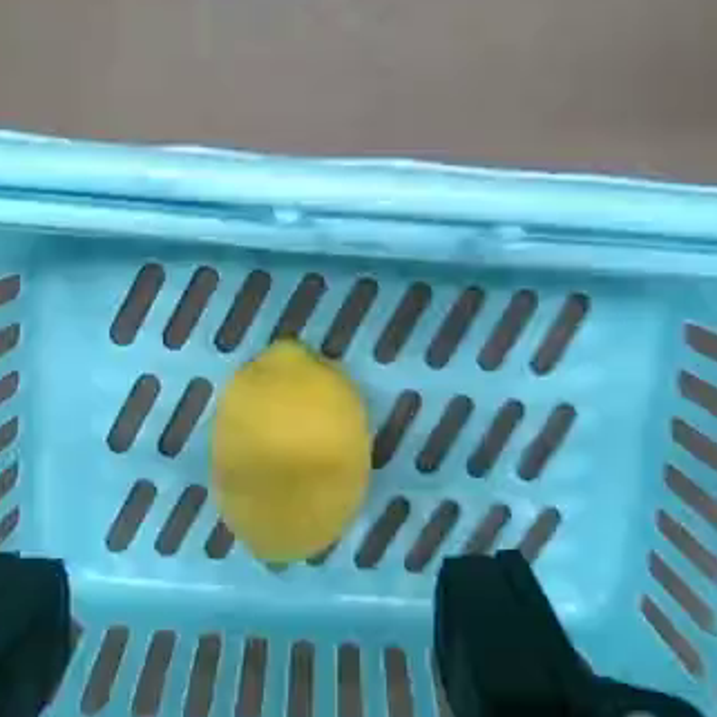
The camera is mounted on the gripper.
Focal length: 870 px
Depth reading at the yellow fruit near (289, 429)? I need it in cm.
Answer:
~30.7 cm.
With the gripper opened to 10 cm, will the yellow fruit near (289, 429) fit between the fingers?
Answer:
Yes.
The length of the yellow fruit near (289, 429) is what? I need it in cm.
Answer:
~8.3 cm.
